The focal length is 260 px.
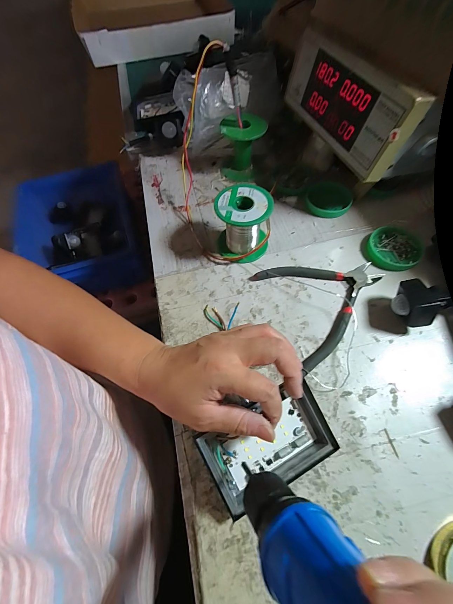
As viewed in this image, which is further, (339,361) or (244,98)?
(244,98)

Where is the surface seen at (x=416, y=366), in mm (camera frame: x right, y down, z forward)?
(203, 69, 276)

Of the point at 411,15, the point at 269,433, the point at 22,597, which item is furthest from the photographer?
the point at 411,15

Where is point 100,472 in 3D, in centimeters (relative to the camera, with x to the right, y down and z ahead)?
(-10.3, 14.0, 21.2)

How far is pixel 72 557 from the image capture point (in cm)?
15.1

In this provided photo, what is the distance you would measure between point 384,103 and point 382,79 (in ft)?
0.312

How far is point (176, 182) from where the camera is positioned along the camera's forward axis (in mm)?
433

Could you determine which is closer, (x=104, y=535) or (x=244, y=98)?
(x=104, y=535)

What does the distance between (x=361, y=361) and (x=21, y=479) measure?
296 mm

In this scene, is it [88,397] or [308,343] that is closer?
[88,397]

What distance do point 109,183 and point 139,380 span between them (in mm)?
694

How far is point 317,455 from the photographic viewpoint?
23.1 centimetres

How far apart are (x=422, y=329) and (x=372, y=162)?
199mm

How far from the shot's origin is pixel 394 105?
266 mm

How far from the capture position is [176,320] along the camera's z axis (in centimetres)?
31.1

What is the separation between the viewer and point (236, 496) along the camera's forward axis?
0.739 ft

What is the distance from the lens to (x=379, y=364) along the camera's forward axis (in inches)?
10.95

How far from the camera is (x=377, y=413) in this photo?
10.05 inches

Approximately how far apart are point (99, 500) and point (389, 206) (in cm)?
48.9

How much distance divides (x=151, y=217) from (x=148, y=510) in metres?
0.364

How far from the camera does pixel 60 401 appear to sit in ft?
0.581

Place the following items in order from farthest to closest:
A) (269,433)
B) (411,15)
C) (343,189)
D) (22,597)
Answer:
(343,189) > (411,15) > (269,433) > (22,597)

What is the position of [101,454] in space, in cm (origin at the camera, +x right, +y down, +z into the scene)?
(-10.2, 12.4, 21.0)
